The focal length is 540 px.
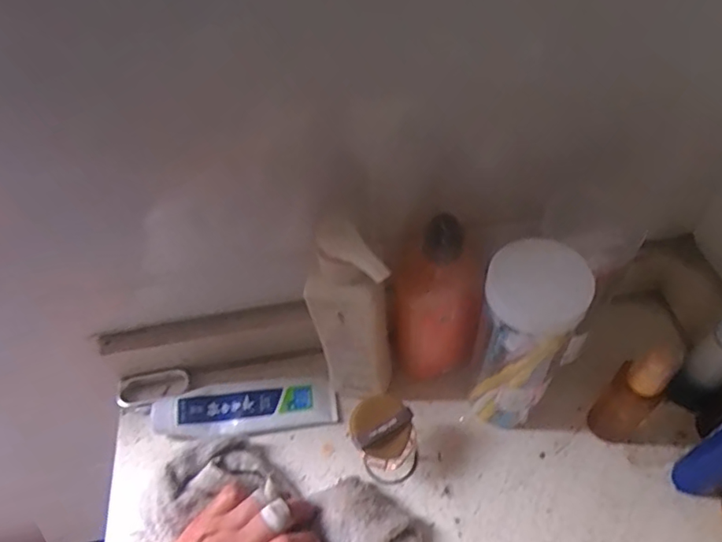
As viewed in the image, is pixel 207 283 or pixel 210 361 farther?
pixel 207 283

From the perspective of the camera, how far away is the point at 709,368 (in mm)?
445

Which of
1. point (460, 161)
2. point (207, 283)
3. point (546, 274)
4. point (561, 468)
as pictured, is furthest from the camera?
point (207, 283)

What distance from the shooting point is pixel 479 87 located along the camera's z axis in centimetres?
52.7

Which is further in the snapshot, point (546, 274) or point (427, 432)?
point (427, 432)

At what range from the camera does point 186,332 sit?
1.664 ft

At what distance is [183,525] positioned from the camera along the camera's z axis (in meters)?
0.43

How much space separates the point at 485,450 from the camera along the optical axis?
490 millimetres

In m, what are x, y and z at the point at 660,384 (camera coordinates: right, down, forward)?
(0.222, 0.083, 0.390)

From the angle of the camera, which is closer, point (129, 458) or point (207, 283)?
point (129, 458)

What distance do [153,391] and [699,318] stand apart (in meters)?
0.55

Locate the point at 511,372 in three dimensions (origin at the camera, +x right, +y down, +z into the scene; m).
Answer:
(0.122, 0.082, 0.431)

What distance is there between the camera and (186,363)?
1.789 feet

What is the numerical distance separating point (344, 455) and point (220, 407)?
0.414 ft

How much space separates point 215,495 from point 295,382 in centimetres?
13.1

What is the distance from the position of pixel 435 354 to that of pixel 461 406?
6.5 centimetres

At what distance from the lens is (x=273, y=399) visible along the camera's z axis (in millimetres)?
518

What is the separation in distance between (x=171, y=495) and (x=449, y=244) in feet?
0.98

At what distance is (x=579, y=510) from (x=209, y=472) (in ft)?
1.03

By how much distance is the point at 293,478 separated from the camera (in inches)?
19.31

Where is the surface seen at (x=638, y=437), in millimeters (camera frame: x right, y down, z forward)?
(254, 152, 483)

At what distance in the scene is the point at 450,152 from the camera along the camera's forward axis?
538mm

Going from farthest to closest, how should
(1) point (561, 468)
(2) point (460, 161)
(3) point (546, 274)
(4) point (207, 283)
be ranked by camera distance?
(4) point (207, 283) → (2) point (460, 161) → (1) point (561, 468) → (3) point (546, 274)
